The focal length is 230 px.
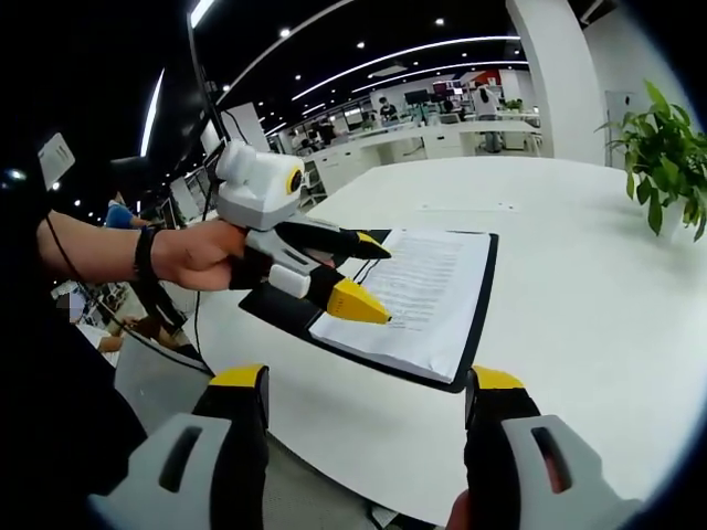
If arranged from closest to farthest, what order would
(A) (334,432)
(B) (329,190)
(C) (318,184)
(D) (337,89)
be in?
(A) (334,432) → (B) (329,190) → (C) (318,184) → (D) (337,89)

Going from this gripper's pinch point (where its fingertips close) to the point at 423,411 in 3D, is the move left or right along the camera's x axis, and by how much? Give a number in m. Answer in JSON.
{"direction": "right", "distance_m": 0.060}

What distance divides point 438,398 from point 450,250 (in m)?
0.26

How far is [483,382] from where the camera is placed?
2.89 inches

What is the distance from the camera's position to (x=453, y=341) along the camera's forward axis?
0.25 metres

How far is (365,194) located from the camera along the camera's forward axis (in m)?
0.83

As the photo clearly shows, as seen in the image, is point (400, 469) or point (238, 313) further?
point (238, 313)

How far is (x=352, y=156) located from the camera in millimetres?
2557

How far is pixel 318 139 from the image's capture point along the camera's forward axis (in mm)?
4633

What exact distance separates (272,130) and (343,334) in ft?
19.80

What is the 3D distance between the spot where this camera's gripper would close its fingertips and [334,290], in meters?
0.07

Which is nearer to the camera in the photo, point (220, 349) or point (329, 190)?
point (220, 349)

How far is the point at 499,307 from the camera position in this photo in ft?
0.90

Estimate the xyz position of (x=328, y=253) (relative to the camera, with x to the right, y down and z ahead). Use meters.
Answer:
(-0.039, -0.020, 0.272)

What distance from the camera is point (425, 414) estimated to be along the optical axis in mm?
203

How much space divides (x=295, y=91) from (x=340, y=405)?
6.13 metres

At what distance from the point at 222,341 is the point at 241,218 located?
1.119ft

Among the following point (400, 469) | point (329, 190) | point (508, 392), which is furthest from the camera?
point (329, 190)

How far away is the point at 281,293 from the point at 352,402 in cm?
30.0

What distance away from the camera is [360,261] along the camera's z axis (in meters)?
0.47

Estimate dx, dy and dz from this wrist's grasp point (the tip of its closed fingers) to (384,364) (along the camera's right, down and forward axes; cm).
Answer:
(2.4, 5.4, 14.4)

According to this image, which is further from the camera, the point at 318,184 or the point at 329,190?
the point at 318,184

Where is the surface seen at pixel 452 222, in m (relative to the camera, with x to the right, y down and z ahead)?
(0.202, -0.107, 0.490)

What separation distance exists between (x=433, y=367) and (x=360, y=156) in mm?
2716

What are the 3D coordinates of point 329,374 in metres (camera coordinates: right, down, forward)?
(-0.042, 0.136, 0.280)

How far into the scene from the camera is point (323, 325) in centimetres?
34.3

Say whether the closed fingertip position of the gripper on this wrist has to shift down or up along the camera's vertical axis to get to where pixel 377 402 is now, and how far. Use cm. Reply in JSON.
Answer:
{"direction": "down", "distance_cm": 8.6}
